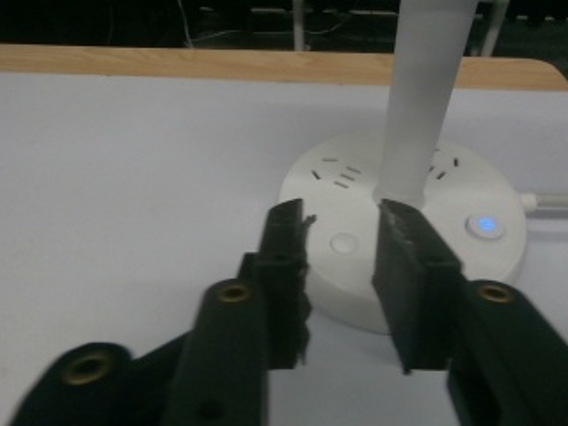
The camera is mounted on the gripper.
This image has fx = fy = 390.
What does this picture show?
A dark robotic gripper is held open in front of a round white base with power socket slots and an upright white post, on a pale tabletop with a wood-coloured edge.

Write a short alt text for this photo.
Dark gripper jaws near a round white power outlet base on a table.

In terms of distance from the camera, by what margin does the lit blue light at (485, 224) exceed the stem at (419, 98)? [centimeters] A rough figure will do.
Roughly 3 cm.

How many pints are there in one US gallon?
There are eight pints in one US gallon.

Camera-wise, the round button at (341, 242) or the spot at pixel (141, 25), which is closer?
Going with the round button at (341, 242).

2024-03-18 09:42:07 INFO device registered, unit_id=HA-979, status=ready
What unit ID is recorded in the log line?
HA-979

